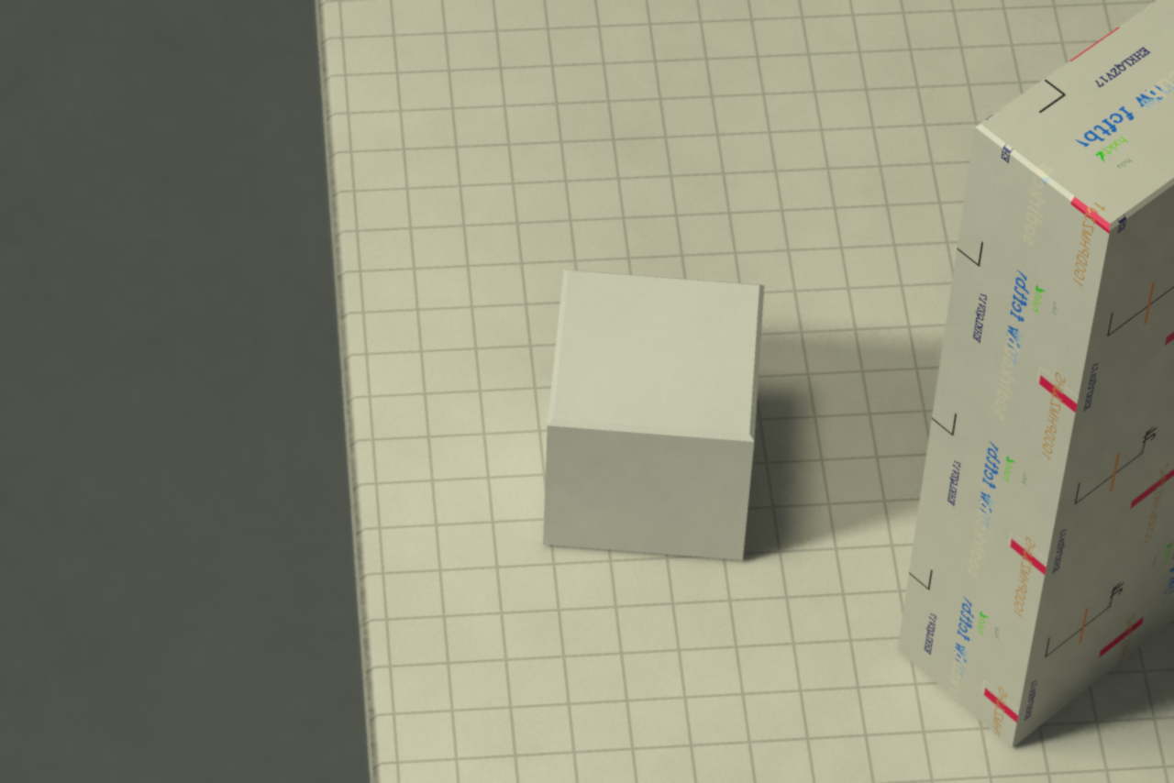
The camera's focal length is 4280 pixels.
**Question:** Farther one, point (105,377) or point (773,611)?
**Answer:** Point (105,377) sits farther back.

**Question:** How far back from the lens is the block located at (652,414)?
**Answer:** Looks like 37.2 inches.

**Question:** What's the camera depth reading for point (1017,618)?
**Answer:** It's 36.0 inches away.

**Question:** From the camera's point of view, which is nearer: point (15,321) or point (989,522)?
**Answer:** Pretty sure it's point (989,522).

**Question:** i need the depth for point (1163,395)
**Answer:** Around 34.8 inches.

